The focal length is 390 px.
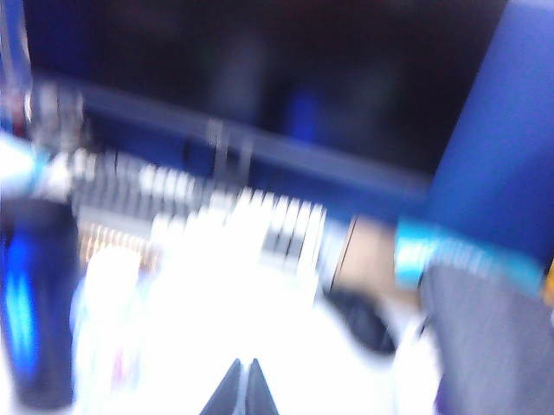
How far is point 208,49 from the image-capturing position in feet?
1.711

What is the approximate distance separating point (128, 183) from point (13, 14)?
411 mm

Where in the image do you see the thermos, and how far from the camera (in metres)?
[35,321], 0.292 metres

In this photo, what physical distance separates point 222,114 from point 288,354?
0.333m

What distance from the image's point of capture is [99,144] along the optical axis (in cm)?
76.6

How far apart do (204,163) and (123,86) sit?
0.216 metres

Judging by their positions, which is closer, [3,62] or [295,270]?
[295,270]

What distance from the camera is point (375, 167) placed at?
0.531m

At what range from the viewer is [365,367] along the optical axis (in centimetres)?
46.2

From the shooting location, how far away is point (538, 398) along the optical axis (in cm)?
35.2

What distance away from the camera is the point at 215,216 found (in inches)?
23.96

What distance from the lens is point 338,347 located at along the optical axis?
48.0 cm

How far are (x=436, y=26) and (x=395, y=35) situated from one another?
0.044m

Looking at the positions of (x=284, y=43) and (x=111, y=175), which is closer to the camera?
(x=284, y=43)

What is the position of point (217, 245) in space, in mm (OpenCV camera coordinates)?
(-92, 56, 565)

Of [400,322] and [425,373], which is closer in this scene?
[425,373]

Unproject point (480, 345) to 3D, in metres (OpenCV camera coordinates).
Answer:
(0.195, 0.136, 0.387)

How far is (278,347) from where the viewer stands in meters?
0.464

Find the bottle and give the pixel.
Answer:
[108, 332]
